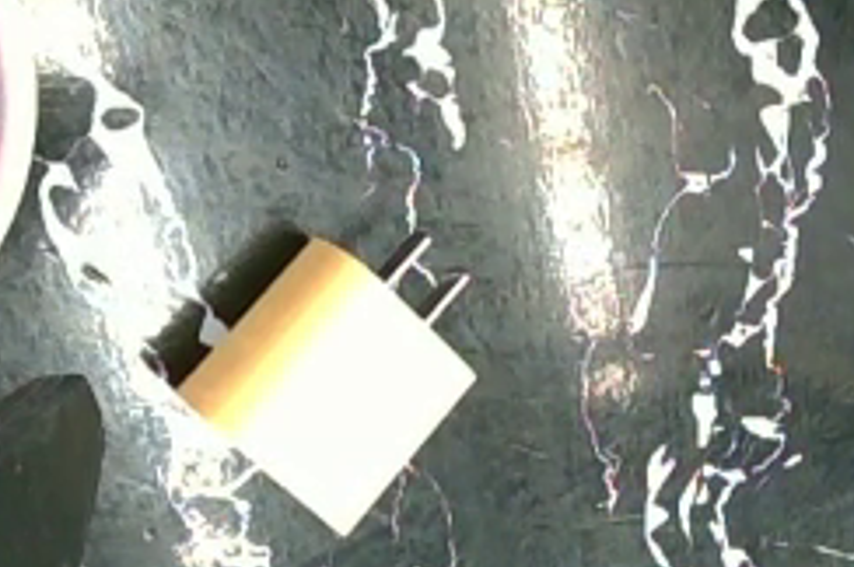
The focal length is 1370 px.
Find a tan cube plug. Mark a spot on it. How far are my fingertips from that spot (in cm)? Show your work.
Where the fingertips would meet: pixel (495, 424), depth: about 14.9 cm
Tan cube plug: pixel (334, 383), depth: about 26.1 cm
Ahead = object depth - fingertip depth = 26.1 - 14.9 = 11.2 cm
Right of the fingertips: about -3.2 cm
Down from the fingertips: about 0.7 cm
Straight-line distance = sqrt(ahead^2 + right^2 + down^2) = sqrt(11.2^2 + (-3.2)^2 + 0.7^2) = 11.7 cm
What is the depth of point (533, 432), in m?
0.321
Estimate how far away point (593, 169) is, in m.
0.314
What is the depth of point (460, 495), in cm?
31.4
